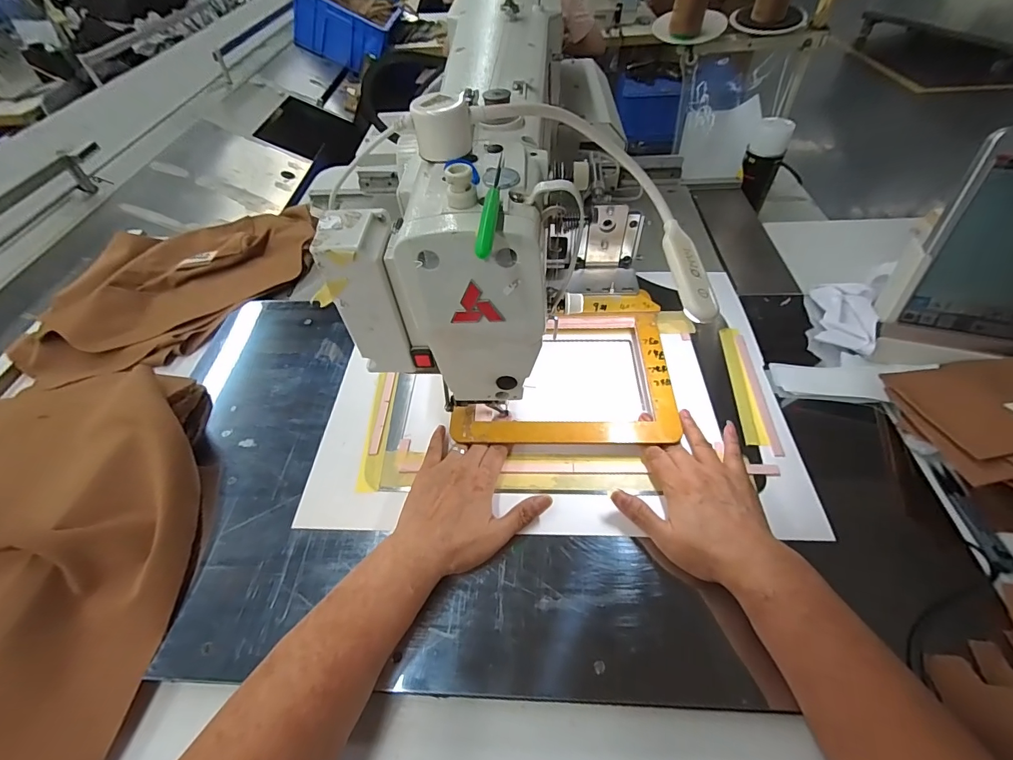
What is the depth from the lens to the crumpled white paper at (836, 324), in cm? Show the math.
Edge pixels: (838, 283), (837, 366)
True size parallel to the image plane ≈ 10.4 cm
Size in the image = √((838 - 837)² + (366 - 283)²) = 83 px
Focal length ≈ 430 px
Depth = focal length · true size / size in the image = 430 · 10.4 / 83 = 53.9 cm
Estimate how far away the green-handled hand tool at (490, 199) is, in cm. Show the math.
Edge pixels: (502, 154), (481, 259)
True size parallel to the image plane ≈ 6.6 cm
Size in the image = √((502 - 481)² + (259 - 154)²) = 107 px
Depth = focal length · true size / size in the image = 430 · 6.6 / 107 = 26.5 cm
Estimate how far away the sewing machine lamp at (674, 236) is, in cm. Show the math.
Edge pixels: (483, 105), (717, 318)
True size parallel to the image plane ≈ 25.8 cm
Size in the image = √((717 - 483)² + (318 - 105)²) = 316 px
Depth = focal length · true size / size in the image = 430 · 25.8 / 316 = 35.1 cm
